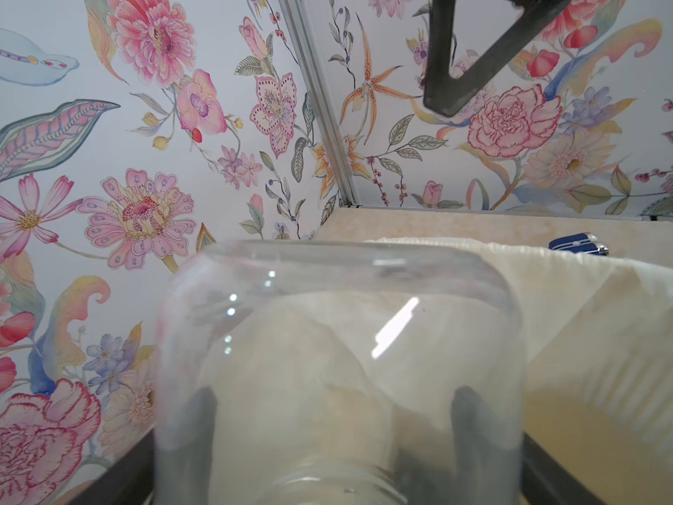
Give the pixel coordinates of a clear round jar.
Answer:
[338,349]

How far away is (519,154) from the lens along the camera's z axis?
0.59 metres

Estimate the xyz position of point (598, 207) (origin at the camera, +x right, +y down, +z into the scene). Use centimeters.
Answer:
(53.6, -8.6, 57.8)

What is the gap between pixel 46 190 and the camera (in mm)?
337

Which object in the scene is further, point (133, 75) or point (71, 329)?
point (133, 75)

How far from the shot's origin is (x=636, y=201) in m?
0.54

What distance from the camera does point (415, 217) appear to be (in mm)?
689

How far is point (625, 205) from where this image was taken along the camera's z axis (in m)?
0.55

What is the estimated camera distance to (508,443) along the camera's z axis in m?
0.07

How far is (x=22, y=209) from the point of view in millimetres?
323

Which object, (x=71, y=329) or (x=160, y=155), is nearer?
(x=71, y=329)

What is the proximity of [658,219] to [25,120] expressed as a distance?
948 mm

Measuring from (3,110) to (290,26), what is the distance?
0.52 m

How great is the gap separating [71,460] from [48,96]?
440 mm

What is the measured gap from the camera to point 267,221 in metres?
0.63

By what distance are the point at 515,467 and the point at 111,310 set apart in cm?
49.5

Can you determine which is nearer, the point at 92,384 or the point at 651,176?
the point at 92,384

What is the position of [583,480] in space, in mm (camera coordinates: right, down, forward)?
(164, 142, 192)
